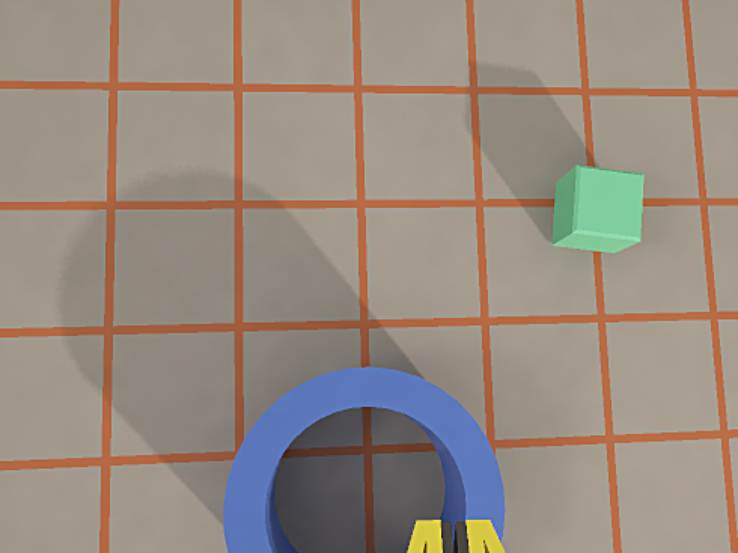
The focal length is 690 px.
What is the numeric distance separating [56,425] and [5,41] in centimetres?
17.7

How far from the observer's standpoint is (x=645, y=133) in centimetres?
34.1

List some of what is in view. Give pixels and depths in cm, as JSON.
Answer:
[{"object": "block", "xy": [598, 210], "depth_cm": 30.1}]

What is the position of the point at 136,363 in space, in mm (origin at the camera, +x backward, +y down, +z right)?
(-310, 39, -102)

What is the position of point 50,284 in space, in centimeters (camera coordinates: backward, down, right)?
(-31.3, 0.3, -14.1)

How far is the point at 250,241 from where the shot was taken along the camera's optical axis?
321 millimetres

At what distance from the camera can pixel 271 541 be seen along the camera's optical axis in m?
0.263

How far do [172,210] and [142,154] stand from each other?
30 mm

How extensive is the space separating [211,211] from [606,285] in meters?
0.189

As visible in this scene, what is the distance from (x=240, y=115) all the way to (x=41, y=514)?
0.196 metres

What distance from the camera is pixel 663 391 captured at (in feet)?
1.057

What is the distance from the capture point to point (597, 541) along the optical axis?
0.310 metres

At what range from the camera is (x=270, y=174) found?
12.84 inches

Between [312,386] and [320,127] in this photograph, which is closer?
[312,386]

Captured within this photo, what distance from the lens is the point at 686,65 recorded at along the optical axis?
348mm

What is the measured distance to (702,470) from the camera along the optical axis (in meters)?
0.318
